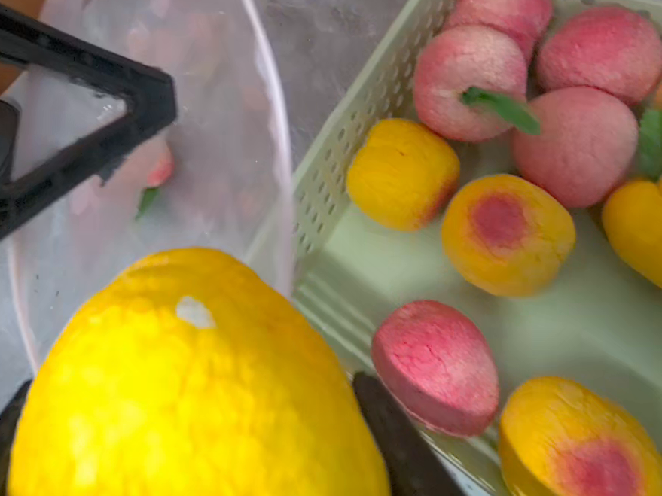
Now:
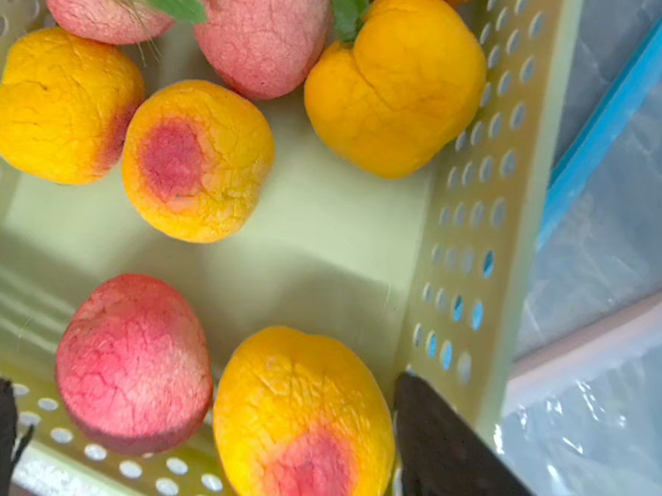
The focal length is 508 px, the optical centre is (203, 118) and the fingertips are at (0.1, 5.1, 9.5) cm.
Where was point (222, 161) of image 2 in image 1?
[540, 231]
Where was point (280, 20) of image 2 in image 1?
[599, 148]
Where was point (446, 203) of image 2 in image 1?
out of view
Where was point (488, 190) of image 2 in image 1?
out of view
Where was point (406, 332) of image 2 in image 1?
out of view
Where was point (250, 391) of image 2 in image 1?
[547, 400]
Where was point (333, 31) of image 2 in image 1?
[636, 168]
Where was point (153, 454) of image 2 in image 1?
[447, 431]
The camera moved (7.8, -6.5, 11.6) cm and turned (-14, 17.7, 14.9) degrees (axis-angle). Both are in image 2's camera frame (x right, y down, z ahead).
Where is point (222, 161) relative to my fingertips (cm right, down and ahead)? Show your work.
Match in image 1: (540, 231)
Lens distortion: small
Without the rotation = (540, 231) rotated by (14, -17.7, -14.9) degrees = (347, 40)
Shift in x = 347 − 222 = 125 px
Pixels from centre = 347 − 203 = 144 px
Depth = (focal length × move right − pixels from centre × move ahead) ÷ shift = (508 × 7.8 − 144 × 11.6) ÷ 125 = (3962.4 − 1670.4) ÷ 125 = 2292 ÷ 125 = 18.3 cm
Right of the camera = (x − centre x) × depth ÷ focal length = (222 − 203) × 18.3 ÷ 508 = 0.7 cm
Down from the camera = (y − centre y) × depth ÷ focal length = (161 − 118) × 18.3 ÷ 508 = 1.5 cm
From the fingertips = (right, down, depth) − fingertips = (0.7, 1.5, 18.3) − (0.1, 5.1, 9.5) = (0.6, -3.6, 8.8) cm
Between the fingers? no
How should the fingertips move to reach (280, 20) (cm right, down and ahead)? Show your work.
Match in image 1: (599, 148)
Lens distortion: small
Without the rotation = (599, 148) rotated by (14, -17.7, -14.9) degrees = (380, -43)
Shift in x = 380 − 280 = 100 px
Pixels from centre = 380 − 203 = 177 px
Depth = (focal length × move right − pixels from centre × move ahead) ÷ shift = (508 × 7.8 − 177 × 11.6) ÷ 100 = (3962.4 − 2053.2) ÷ 100 = 1909.2 ÷ 100 = 19.1 cm
Right of the camera ≈ 2.9 cm
Down from the camera ≈ -3.4 cm
From the fingertips = (right, down, depth) − fingertips = (2.9, -3.4, 19.1) − (0.1, 5.1, 9.5) = (2.8, -8.5, 9.6) cm
Between the fingers? no
